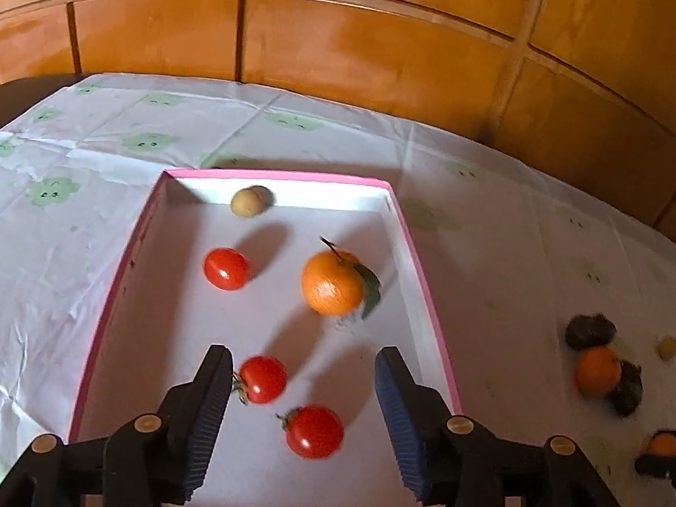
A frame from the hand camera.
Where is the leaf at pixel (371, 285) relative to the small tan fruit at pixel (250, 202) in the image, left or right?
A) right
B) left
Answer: A) right
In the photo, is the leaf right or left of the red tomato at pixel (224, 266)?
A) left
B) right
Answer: B) right
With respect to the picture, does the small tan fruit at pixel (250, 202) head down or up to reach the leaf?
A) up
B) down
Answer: B) down
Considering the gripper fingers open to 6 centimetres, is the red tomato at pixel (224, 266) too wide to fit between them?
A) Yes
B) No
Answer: B) No
